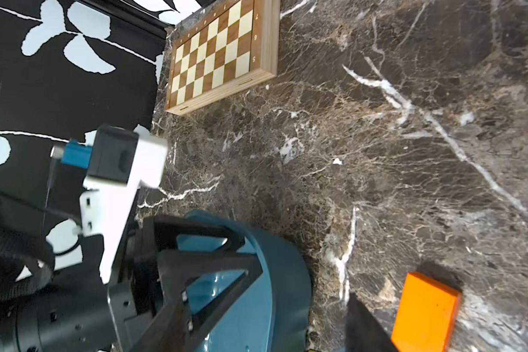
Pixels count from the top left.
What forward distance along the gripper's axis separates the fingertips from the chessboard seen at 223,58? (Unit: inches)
12.8
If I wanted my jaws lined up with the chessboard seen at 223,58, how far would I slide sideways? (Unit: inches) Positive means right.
-2.1
